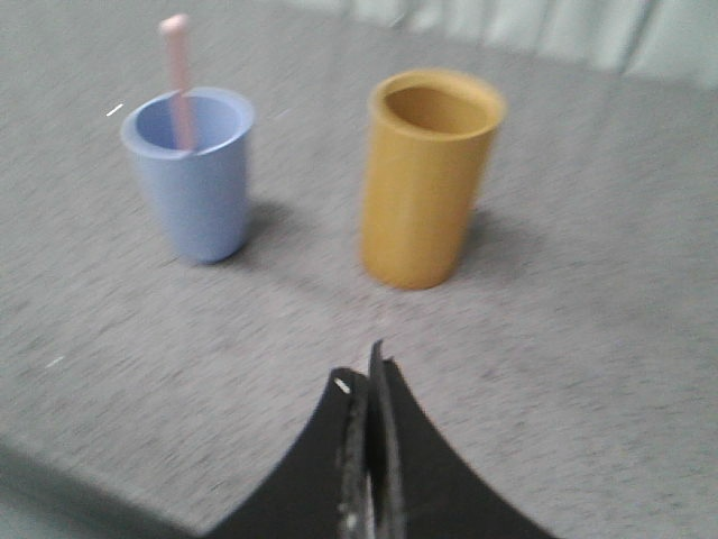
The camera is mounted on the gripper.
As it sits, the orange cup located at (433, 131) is 13.2 cm tall.
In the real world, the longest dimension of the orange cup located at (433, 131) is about 15.4 cm.
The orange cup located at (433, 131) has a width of 7.5 cm.
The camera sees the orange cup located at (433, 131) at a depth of 39.9 cm.
